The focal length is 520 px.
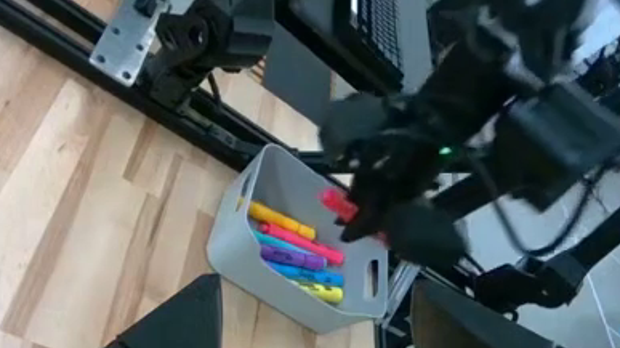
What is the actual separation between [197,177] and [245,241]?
125mm

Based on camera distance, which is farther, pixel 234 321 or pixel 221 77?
pixel 221 77

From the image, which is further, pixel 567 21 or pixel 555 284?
pixel 555 284

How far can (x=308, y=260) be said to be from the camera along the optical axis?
0.591 meters

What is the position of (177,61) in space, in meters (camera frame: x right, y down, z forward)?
(-0.134, -0.112, 0.520)

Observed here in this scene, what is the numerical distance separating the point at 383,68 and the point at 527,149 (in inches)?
21.65

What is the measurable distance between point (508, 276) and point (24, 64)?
2.361 feet

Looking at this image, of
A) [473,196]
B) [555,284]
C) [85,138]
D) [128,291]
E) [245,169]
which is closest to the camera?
[128,291]

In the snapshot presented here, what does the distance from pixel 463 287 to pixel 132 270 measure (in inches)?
21.98

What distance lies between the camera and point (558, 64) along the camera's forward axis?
0.351 m

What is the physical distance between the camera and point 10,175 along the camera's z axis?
1.389 ft

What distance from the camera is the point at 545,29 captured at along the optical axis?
0.342 m

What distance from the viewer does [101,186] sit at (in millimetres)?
481

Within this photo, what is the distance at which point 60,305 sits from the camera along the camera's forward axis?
1.297 feet

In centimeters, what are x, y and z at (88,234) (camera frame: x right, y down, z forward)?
(-19.6, 5.4, 44.5)

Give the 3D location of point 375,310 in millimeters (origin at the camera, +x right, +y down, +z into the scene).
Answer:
(70, 147, 556)

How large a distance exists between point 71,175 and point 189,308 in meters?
0.429

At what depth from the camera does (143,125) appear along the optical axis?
0.560 metres

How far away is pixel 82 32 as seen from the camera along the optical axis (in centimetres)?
55.8

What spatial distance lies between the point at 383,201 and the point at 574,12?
187 mm

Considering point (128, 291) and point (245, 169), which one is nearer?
point (128, 291)

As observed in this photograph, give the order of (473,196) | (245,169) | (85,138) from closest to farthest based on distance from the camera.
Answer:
1. (85,138)
2. (245,169)
3. (473,196)

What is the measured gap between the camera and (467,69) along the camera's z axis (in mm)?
375
